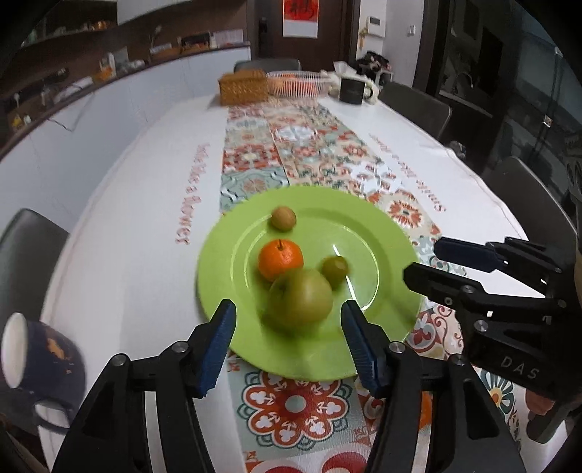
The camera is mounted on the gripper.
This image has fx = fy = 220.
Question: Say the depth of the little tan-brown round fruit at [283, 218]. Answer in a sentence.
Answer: The depth is 0.234 m.

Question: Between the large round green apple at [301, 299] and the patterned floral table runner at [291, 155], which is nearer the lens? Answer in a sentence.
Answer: The large round green apple is closer to the camera.

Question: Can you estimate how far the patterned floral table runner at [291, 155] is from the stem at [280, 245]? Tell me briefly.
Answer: Approximately 0.242 m.

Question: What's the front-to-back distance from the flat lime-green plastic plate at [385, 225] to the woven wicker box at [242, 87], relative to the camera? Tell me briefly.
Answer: Around 0.328 m deeper.

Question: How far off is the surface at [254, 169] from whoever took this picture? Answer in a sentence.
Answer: Its depth is about 0.344 m.

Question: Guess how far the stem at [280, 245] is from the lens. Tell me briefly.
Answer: Roughly 0.191 m from the viewpoint.

